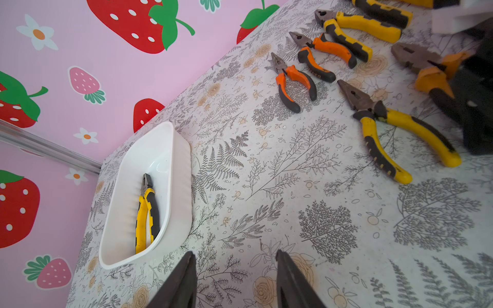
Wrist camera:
The alignment correction needed for the yellow-handled pliers at column 370, row 110 in the end effector's frame is 16.0 cm right and 4.3 cm up.
The forward offset of the yellow-handled pliers at column 370, row 110 from the gripper's fingertips along the gripper's axis is 15.2 cm.
Right now, the white storage box at column 158, row 155 is 37.7 cm from the gripper tips.
Depth-wise, along the approach, the yellow-and-black pliers at column 148, row 204 lie in front of the fingers by 20.2 cm.
I need to move sideways to line up with the yellow-and-black pliers at column 148, row 204, and the move is 18.1 cm left.
